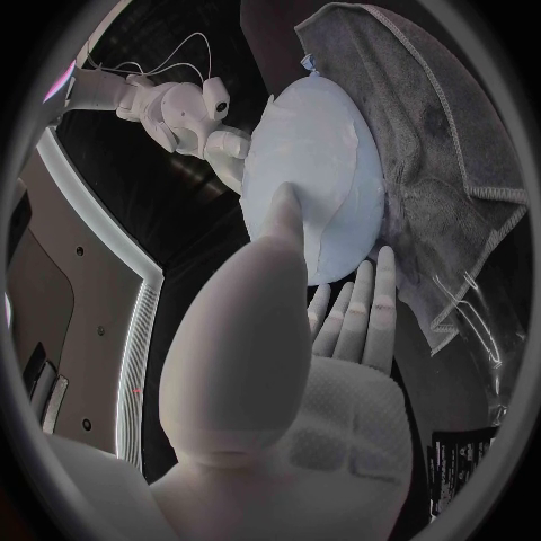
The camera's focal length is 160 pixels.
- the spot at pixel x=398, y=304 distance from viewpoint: 20 cm
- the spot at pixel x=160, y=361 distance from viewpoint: 92 cm
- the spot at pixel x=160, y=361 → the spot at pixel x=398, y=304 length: 138 cm
